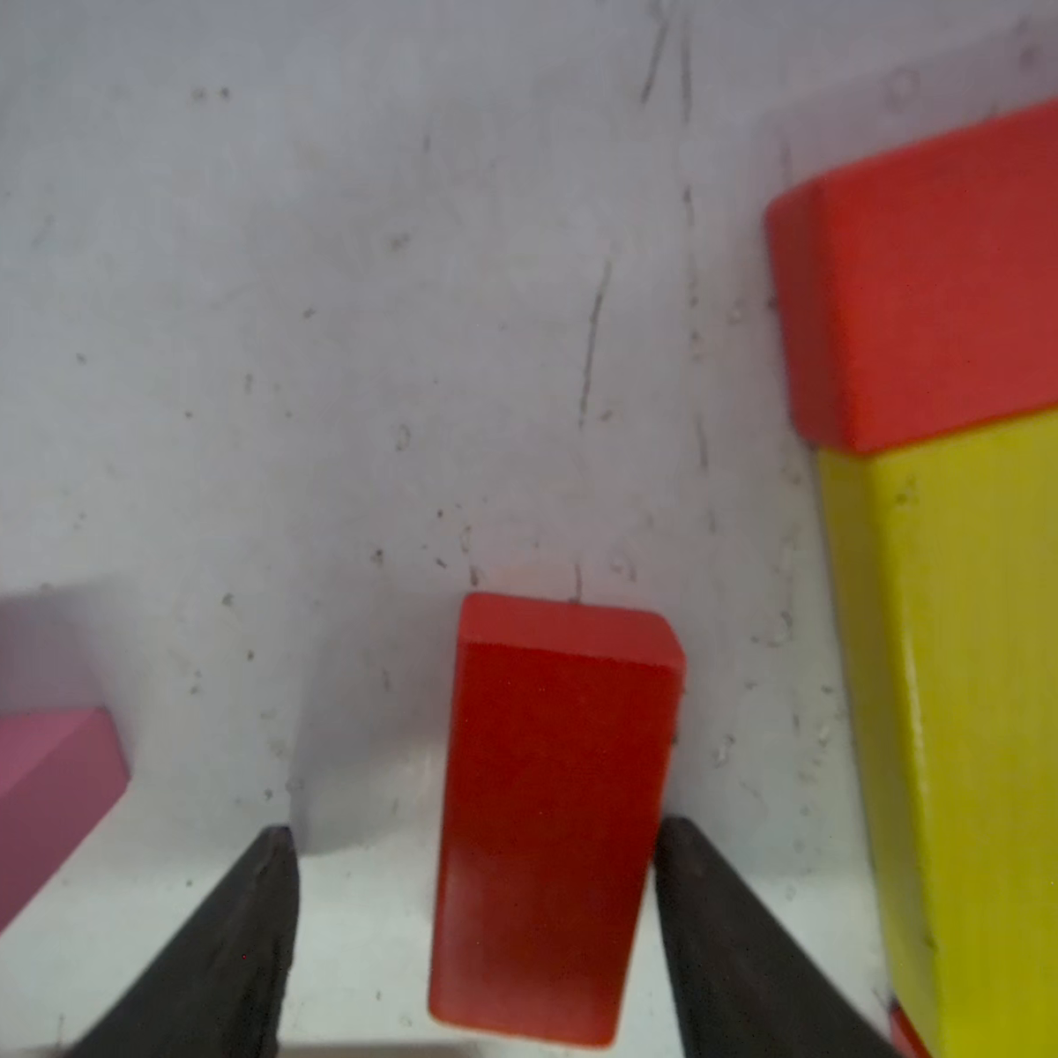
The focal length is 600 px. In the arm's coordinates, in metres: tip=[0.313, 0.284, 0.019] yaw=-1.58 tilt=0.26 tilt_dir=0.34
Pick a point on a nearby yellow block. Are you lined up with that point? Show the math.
Nearby yellow block: pixel (1009, 716)
Spot straight below the gripper: (475, 857)
Error right in the image ~ 0.067 m
Error up in the image ~ 0.033 m
Image right, in the arm's axes = (cos(yaw), sin(yaw)) = (cos(-1.58), sin(-1.58)) = (-0.009, -1.000)
Image up, in the arm's axes = (-sin(yaw), cos(yaw)) = (1.000, -0.009)
Move = error right * image right + error up * image up = 0.067 * (-0.009, -1.000) + 0.033 * (1.000, -0.009) = (0.032, -0.067) m
Goal = tip + move = (0.313, 0.284) + (0.032, -0.067) = (0.345, 0.217) m
Distance to move = sqrt(0.032**2 + (-0.067)**2) = 0.074 m
Lined up (within 0.02 m)? 0.074 >= 0.02, so no
